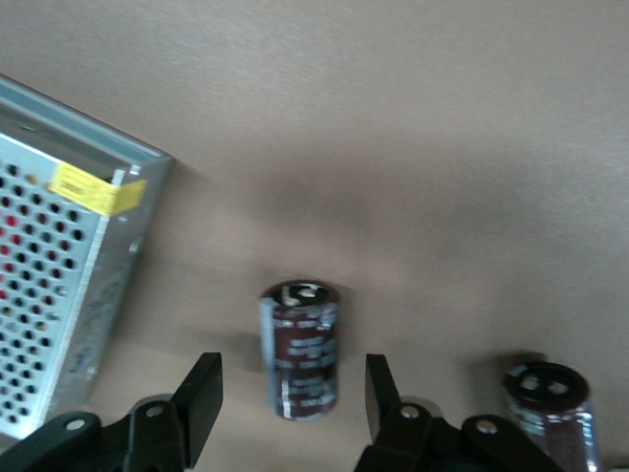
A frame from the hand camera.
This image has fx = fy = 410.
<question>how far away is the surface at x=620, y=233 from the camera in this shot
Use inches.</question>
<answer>The surface at x=620, y=233 appears at a camera distance of 6.1 inches.</answer>
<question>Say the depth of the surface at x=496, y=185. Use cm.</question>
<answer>Along the camera's viewing axis, the surface at x=496, y=185 is 15.2 centimetres out.</answer>
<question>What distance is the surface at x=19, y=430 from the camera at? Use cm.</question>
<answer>Relative to the camera, the surface at x=19, y=430 sits at a depth of 15.1 centimetres.</answer>
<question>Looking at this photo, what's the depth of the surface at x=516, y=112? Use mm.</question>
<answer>Along the camera's viewing axis, the surface at x=516, y=112 is 145 millimetres out.</answer>
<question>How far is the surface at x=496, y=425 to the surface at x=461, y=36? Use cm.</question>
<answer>The surface at x=496, y=425 and the surface at x=461, y=36 sit about 12.3 centimetres from each other.</answer>
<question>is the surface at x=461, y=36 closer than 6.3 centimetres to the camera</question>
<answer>nope</answer>
